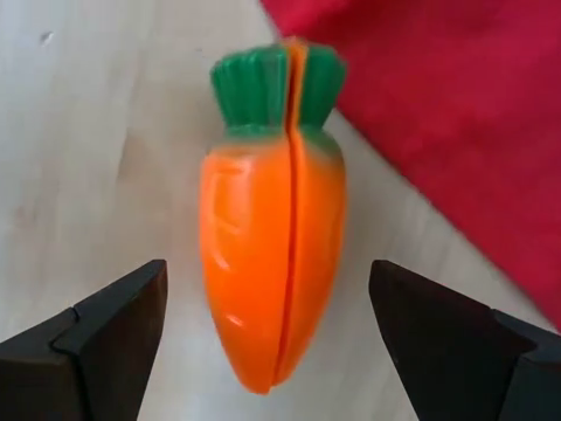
<question>How far off are the gripper fingertips from the orange toy carrot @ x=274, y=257?</question>
<answer>2.4 cm</answer>
